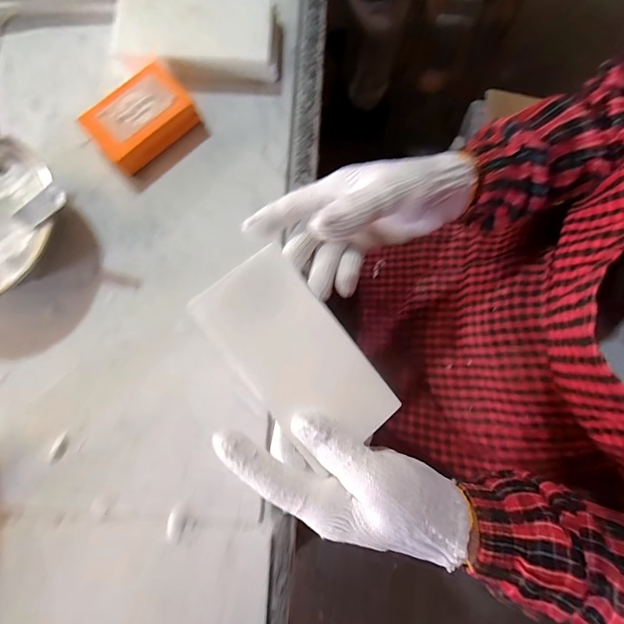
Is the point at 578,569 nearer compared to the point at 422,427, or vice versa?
the point at 578,569

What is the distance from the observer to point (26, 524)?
12.06 inches

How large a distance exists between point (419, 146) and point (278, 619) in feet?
4.207

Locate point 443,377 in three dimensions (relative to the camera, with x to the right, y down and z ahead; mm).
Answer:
(143, 68, 405)

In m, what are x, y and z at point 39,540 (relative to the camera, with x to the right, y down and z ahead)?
(-0.216, 0.177, 0.305)

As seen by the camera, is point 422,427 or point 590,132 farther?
point 422,427

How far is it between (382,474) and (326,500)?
38 millimetres

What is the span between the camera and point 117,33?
12.61 inches

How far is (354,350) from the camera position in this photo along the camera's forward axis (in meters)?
0.263

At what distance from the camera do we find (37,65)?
33.9 cm

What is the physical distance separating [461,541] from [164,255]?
0.313 metres

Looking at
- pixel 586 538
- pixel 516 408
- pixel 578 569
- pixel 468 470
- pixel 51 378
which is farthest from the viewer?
pixel 468 470

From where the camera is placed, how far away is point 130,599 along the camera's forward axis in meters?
0.302

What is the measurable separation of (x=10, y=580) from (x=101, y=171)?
34.5 centimetres

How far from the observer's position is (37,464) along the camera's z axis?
1.021ft

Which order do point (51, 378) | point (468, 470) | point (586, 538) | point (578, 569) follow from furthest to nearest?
1. point (468, 470)
2. point (51, 378)
3. point (586, 538)
4. point (578, 569)

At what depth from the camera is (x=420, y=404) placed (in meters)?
0.437

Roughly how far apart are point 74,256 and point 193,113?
0.564 ft

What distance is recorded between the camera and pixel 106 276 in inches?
12.70

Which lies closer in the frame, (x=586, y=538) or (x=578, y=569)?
(x=578, y=569)

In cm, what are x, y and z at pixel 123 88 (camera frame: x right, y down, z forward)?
(-17.8, -21.1, 31.3)

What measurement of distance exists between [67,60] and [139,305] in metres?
0.271

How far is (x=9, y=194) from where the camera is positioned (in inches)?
11.21
